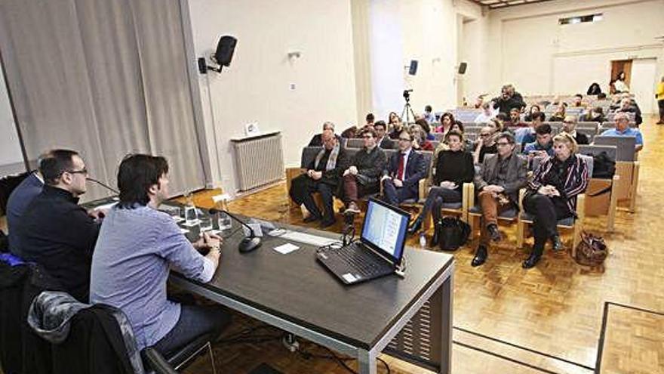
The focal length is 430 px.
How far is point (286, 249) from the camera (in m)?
2.207
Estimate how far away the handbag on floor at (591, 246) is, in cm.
345.7
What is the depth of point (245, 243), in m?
2.236
